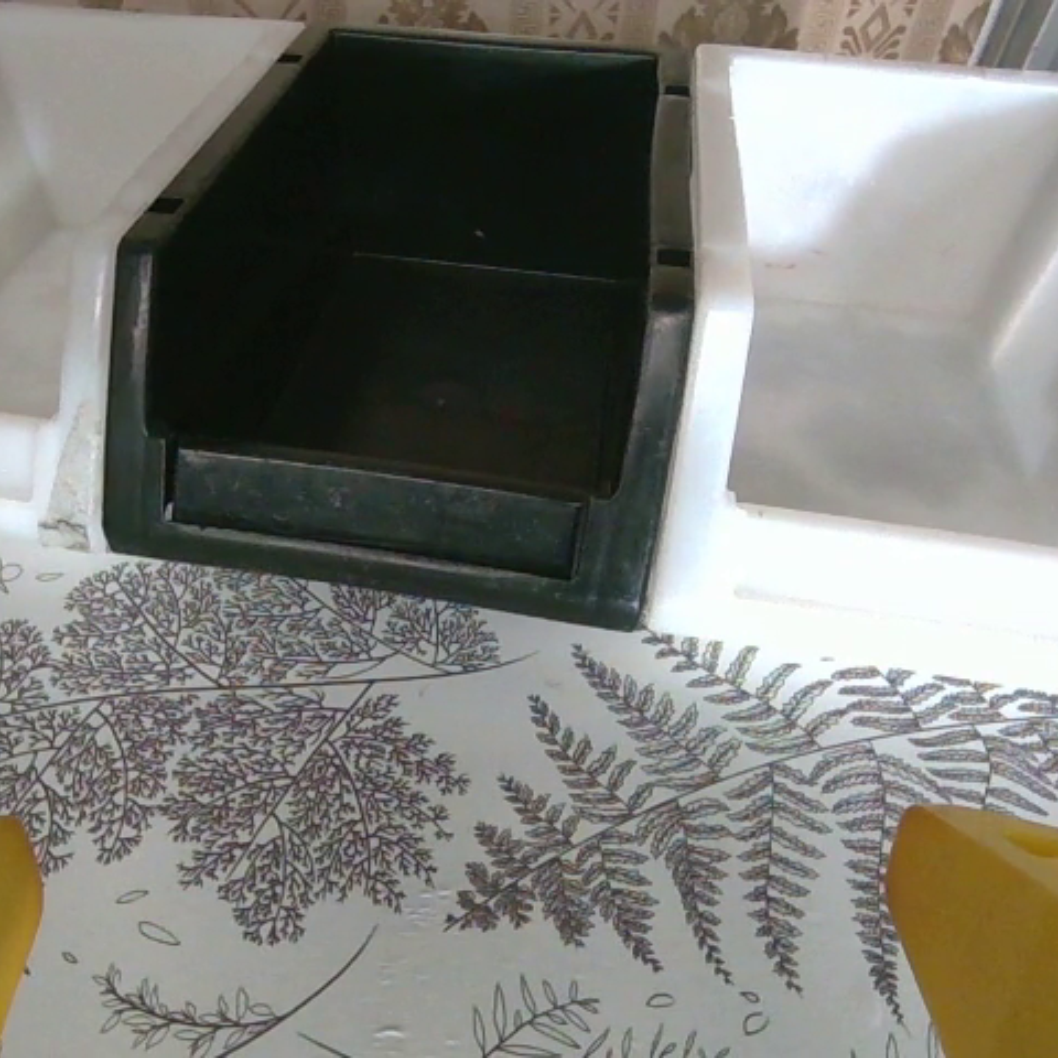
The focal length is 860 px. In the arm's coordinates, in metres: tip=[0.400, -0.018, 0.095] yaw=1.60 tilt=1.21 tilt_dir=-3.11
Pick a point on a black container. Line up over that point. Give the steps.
Black container: pixel (404, 331)
Going straight down, the gripper lands at: (465, 1048)
Error right in the image ≈ -0.016 m
Error up in the image ≈ 0.210 m
Image right, in the arm's axes = (cos(yaw), sin(yaw)) = (cos(1.60), sin(1.60)) = (-0.029, 1.000)
Image up, in the arm's axes = (-sin(yaw), cos(yaw)) = (-1.000, -0.029)
Move = error right × image right + error up × image up = -0.016 × (-0.029, 1.000) + 0.210 × (-1.000, -0.029) = (-0.210, -0.022) m
New position = tip + move = (0.400, -0.018) + (-0.210, -0.022) = (0.190, -0.040) m
Distance to move = √((-0.210)² + (-0.022)²) = 0.211 m
Lined up already (within 0.02 m)? 0.211 ≥ 0.02, so no
